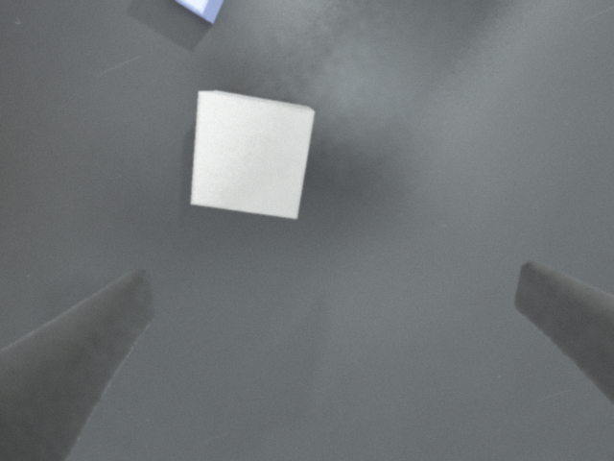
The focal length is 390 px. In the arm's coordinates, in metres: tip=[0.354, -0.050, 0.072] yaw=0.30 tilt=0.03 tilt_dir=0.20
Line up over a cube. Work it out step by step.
Cube: pixel (250, 154)
Going straight down, the gripper lands at: (309, 185)
Offset right in the picture ≈ -0.027 m
Offset up in the picture ≈ 0.026 m
Picture right, in the arm's axes = (cos(yaw), sin(yaw)) = (cos(0.30), sin(0.30)) = (0.955, 0.296)
Picture up, in the arm's axes = (-sin(yaw), cos(yaw)) = (-0.296, 0.955)
Move = offset right * picture right + offset up * picture up = -0.027 * (0.955, 0.296) + 0.026 * (-0.296, 0.955) = (-0.033, 0.017) m
Target = tip + move = (0.354, -0.050) + (-0.033, 0.017) = (0.321, -0.033) m
Distance to move = sqrt((-0.033)^2 + 0.017^2) = 0.037 m
Lined up already (within 0.02 m)? 0.037 >= 0.02, so no
